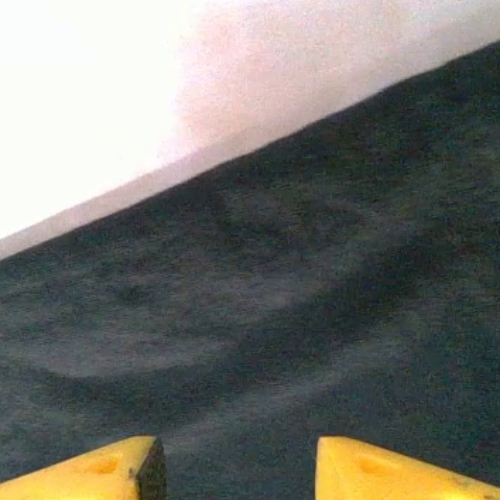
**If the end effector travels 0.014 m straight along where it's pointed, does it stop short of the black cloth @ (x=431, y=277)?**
Yes.

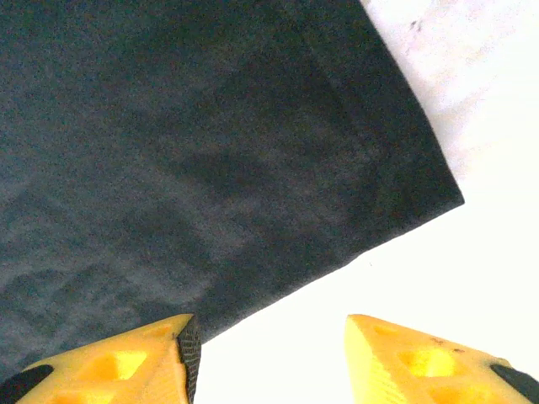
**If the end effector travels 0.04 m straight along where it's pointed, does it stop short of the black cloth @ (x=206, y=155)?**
Yes.

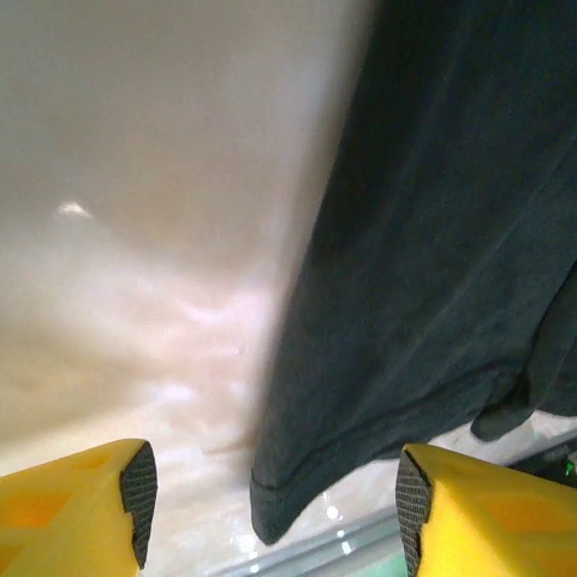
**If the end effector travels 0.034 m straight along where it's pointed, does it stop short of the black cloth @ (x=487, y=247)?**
Yes.

